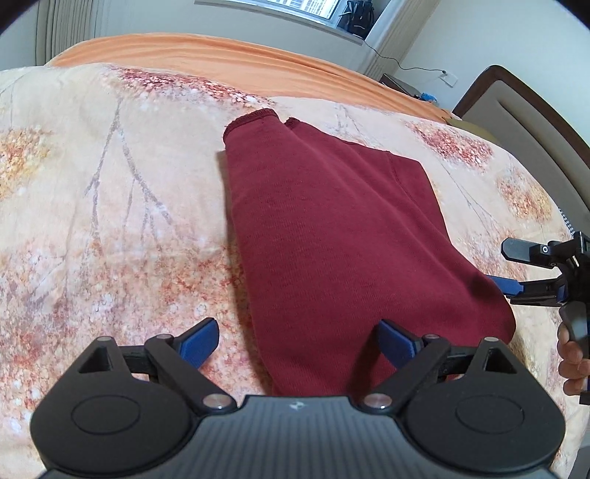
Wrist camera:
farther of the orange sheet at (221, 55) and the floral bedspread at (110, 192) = the orange sheet
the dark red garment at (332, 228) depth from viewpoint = 18.1 centimeters
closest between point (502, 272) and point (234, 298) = point (234, 298)
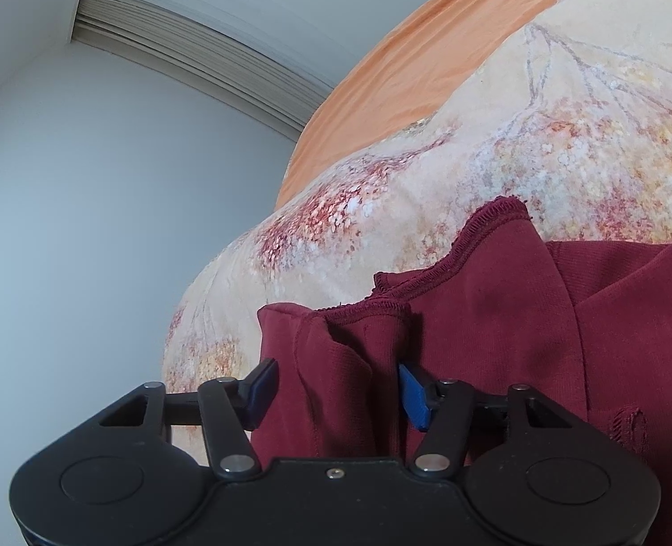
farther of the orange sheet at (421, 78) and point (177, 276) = point (177, 276)
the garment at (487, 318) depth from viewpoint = 12.7 centimeters
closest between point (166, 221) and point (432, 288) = point (432, 288)
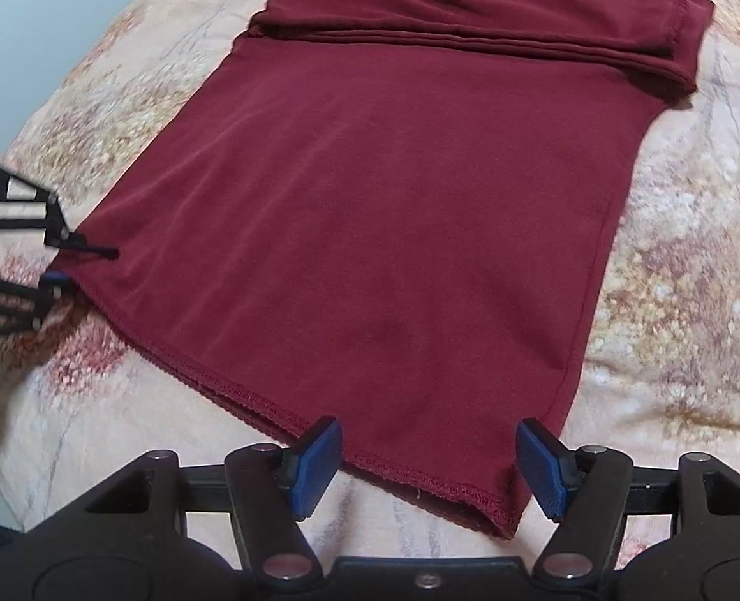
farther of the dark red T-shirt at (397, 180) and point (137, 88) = point (137, 88)
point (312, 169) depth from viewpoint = 31.4 centimeters
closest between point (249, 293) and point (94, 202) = point (249, 293)
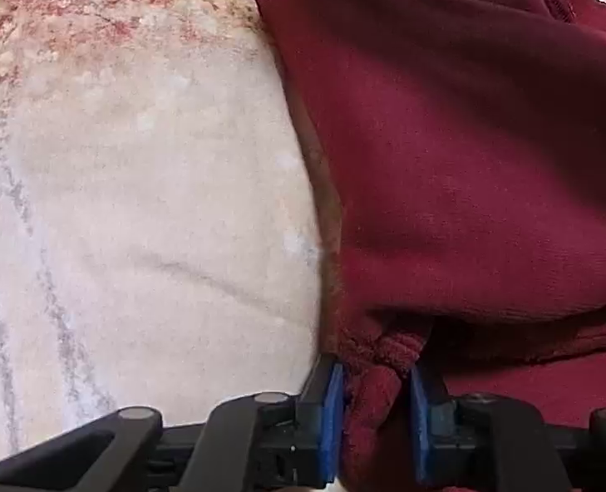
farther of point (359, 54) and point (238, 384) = point (359, 54)
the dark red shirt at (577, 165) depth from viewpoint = 18.9 centimeters
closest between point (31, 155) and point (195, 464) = point (195, 464)
